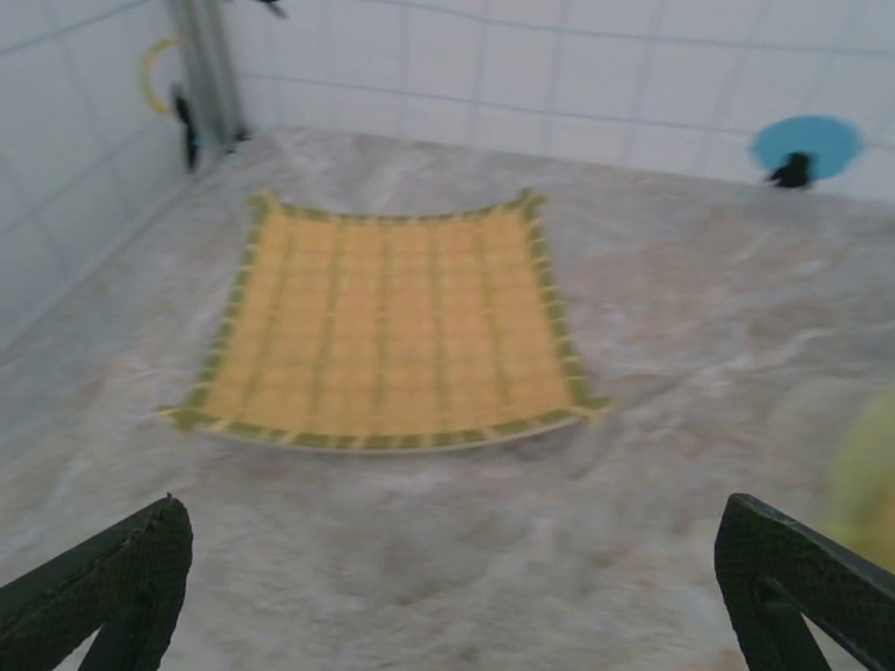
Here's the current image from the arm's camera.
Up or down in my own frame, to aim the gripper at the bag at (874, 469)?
Down
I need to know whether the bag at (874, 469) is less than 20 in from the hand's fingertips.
Yes
